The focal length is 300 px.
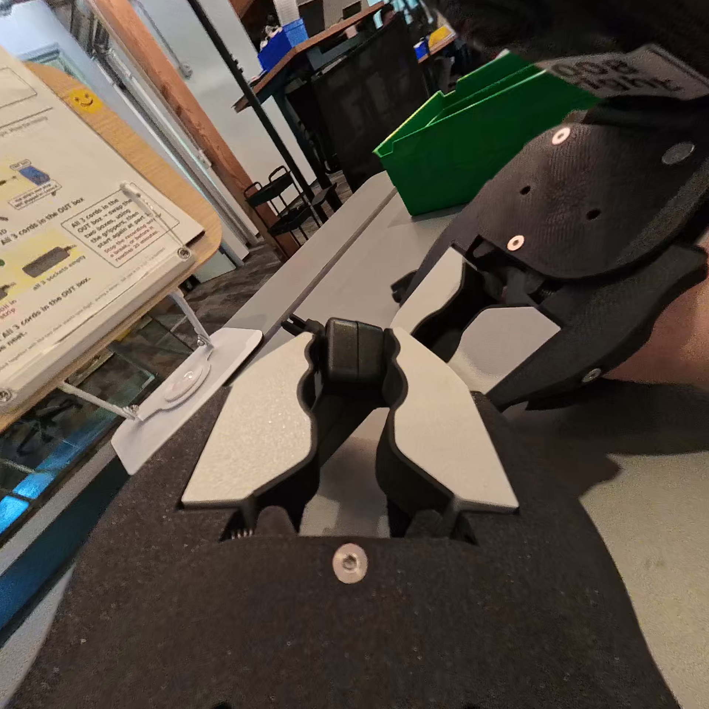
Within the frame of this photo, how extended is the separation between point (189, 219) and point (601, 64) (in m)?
0.368

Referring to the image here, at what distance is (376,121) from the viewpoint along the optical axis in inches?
53.28

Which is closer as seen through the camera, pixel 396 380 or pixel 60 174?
pixel 396 380

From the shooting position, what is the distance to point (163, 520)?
0.191ft

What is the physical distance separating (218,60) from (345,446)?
6094 mm

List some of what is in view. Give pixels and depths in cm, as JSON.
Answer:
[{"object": "small black power strip", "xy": [355, 355], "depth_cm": 12.0}, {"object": "white stand", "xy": [184, 387], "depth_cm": 39.9}, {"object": "green bin", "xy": [460, 153], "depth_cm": 34.3}]

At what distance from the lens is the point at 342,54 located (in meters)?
2.071

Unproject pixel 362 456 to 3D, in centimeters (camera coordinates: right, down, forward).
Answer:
(0.6, 7.1, 20.6)

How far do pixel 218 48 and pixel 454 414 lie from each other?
83.39 inches

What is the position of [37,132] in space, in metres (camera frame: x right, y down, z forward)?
(-0.300, -0.211, 0.282)

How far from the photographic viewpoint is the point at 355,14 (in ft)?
6.796

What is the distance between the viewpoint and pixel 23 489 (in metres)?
2.373

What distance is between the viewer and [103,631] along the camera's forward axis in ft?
0.145

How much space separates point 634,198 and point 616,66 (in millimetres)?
33

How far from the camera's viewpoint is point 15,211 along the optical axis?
0.266 metres

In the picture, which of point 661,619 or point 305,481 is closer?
point 305,481

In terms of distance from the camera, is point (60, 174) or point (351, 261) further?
point (351, 261)

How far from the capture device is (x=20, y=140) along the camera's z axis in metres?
0.275
